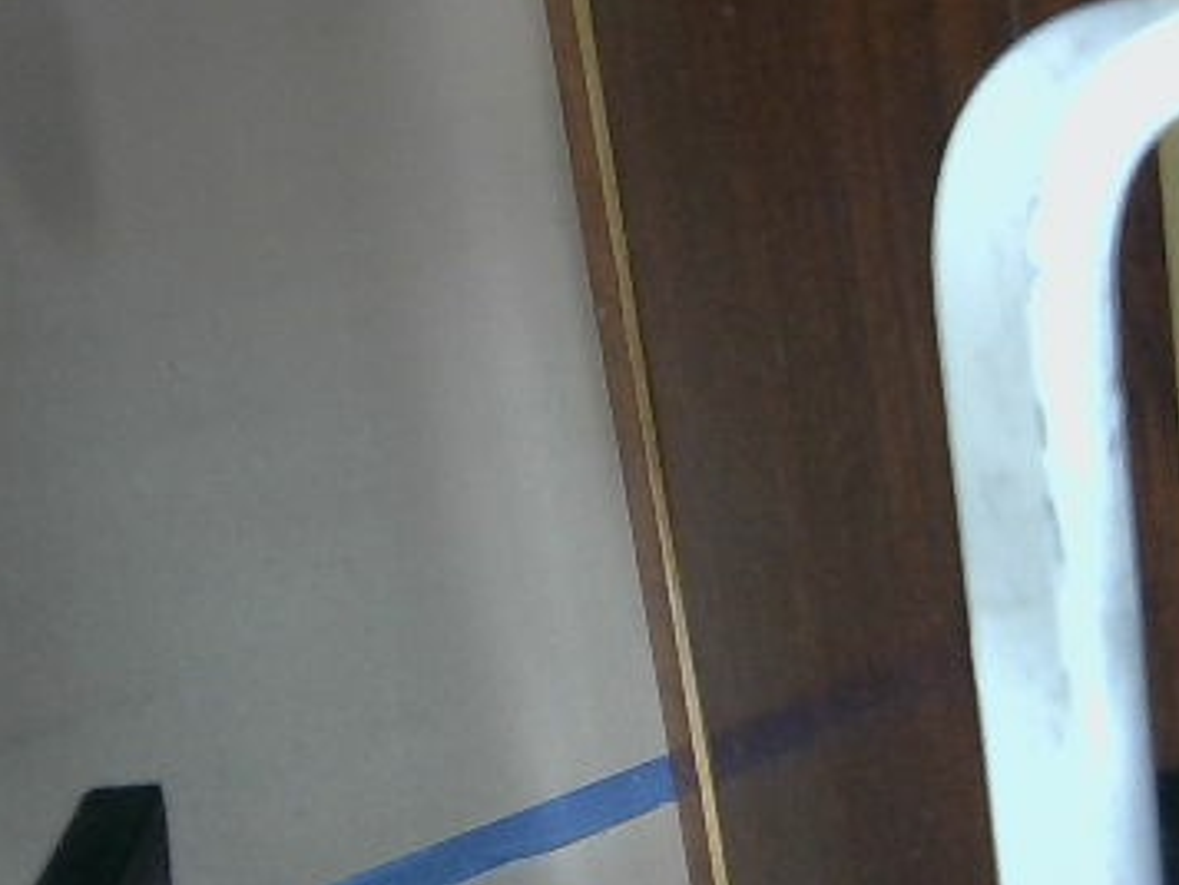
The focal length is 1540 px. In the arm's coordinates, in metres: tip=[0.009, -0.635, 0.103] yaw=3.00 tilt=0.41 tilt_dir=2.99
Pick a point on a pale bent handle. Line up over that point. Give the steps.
Pale bent handle: at (1048, 459)
Spot straight below the gripper: (329, 536)
Gap right in the image ~ 0.009 m
Gap up in the image ~ 0.048 m
Image right, in the arm's axes = (cos(yaw), sin(yaw)) = (cos(3.00), sin(3.00)) = (-0.990, 0.141)
Image up, in the arm's axes = (-sin(yaw), cos(yaw)) = (-0.141, -0.990)
Move = gap right * image right + gap up * image up = 0.009 * (-0.990, 0.141) + 0.048 * (-0.141, -0.990) = (-0.016, -0.046) m
Target = tip + move = (0.009, -0.635) + (-0.016, -0.046) = (-0.007, -0.681) m
Distance to move = sqrt((-0.016)**2 + (-0.046)**2) = 0.049 m
Lined up before moving (within 0.02 m)? 0.049 >= 0.02, so no
